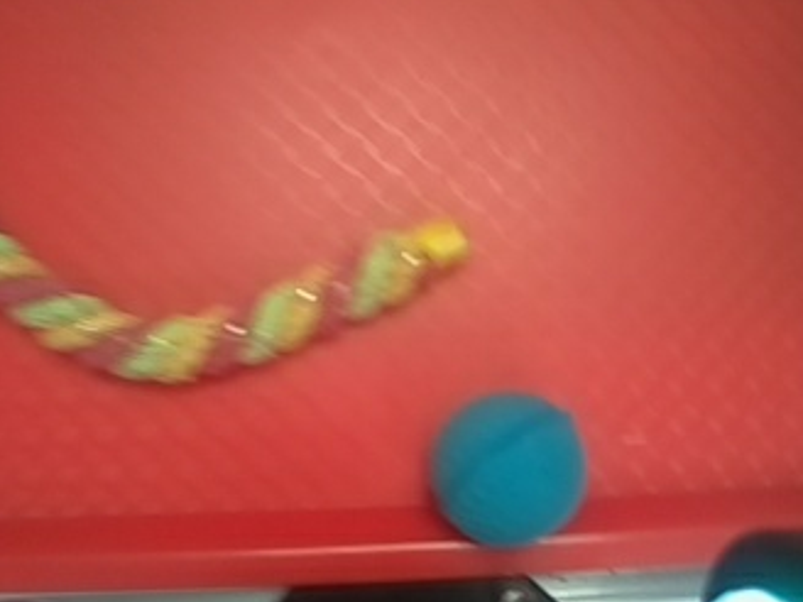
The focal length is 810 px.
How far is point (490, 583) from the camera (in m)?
0.208
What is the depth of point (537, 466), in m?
0.192
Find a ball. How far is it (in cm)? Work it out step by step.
Location: (510, 468)
Endpoints: (432, 471), (586, 471)
Span in the image = 586 - 432 = 154 px
True span ≈ 3.8 cm
Depth = focal length · true span / span in the image = 810 · 3.8 / 154 = 20.0 cm
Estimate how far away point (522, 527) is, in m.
0.193
